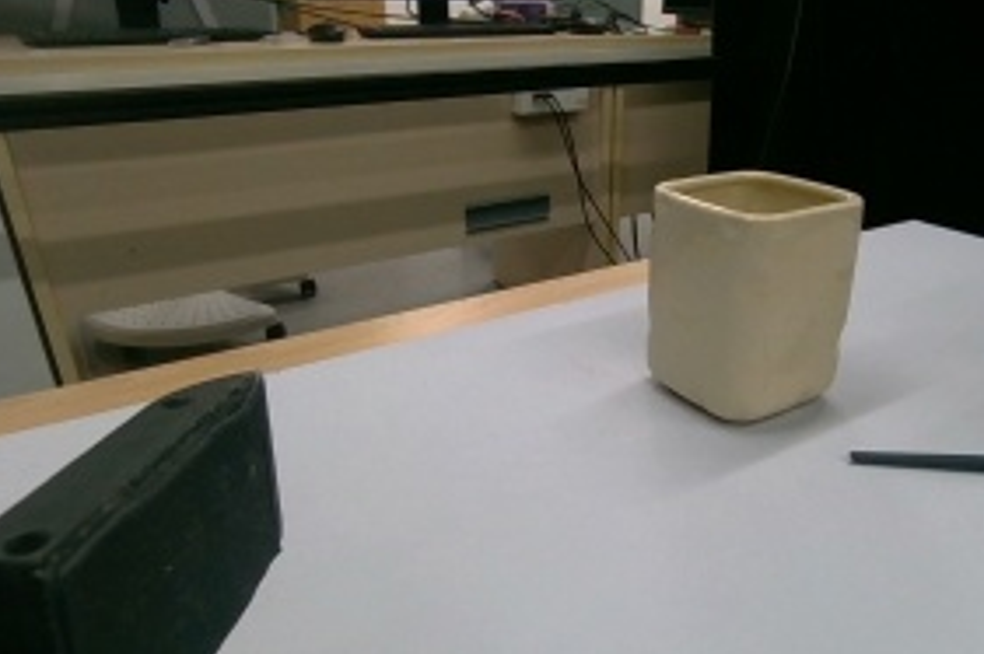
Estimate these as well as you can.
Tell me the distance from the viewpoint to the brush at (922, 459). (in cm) 34.3
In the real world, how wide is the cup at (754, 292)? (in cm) 9.7
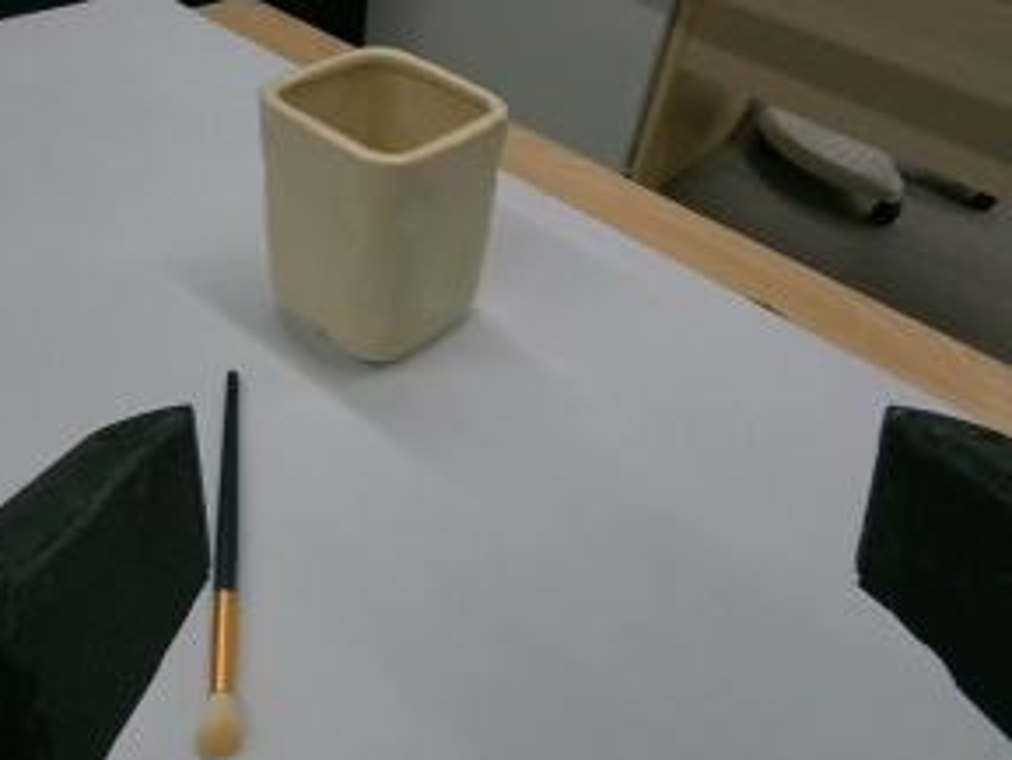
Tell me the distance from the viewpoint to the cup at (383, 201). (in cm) 28.0
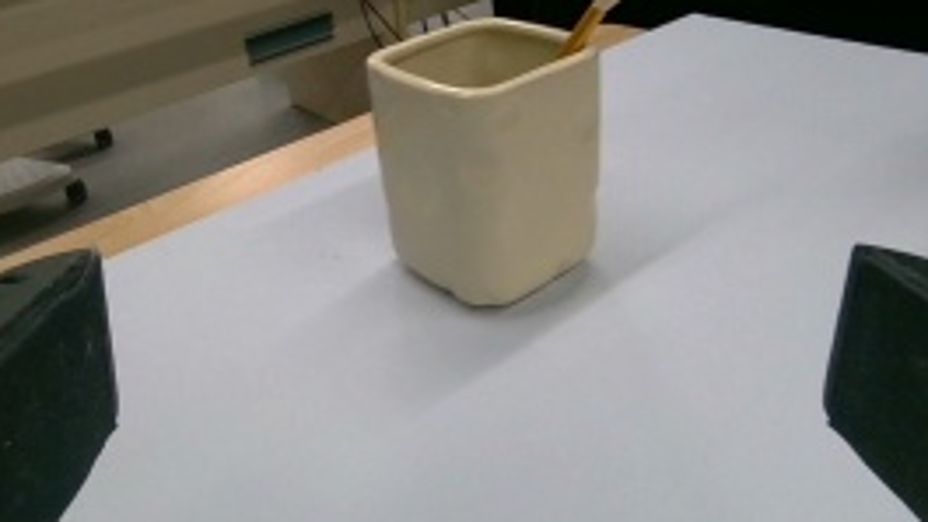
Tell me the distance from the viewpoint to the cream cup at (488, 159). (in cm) 29.8
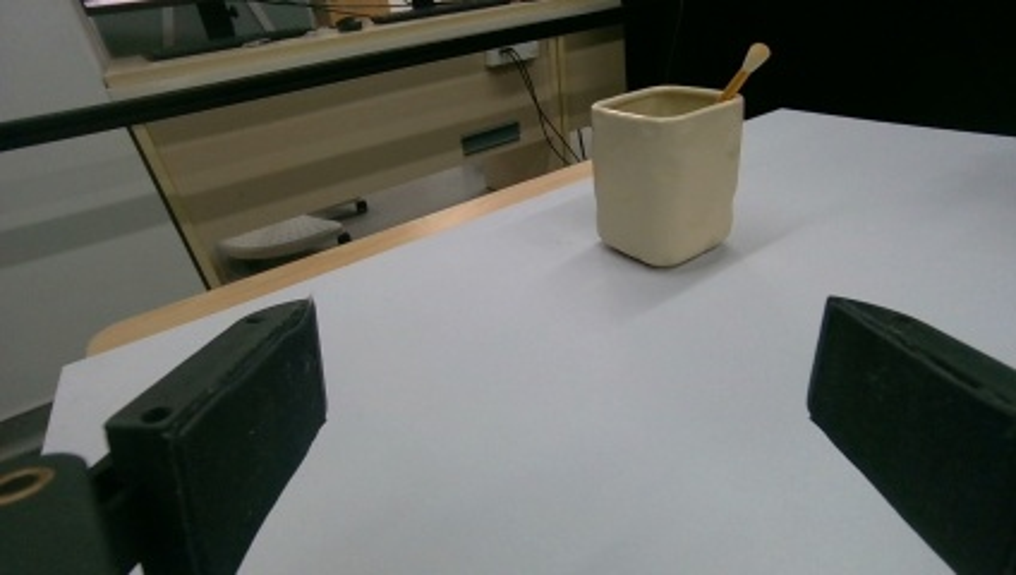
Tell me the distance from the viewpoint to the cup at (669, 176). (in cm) 32.7
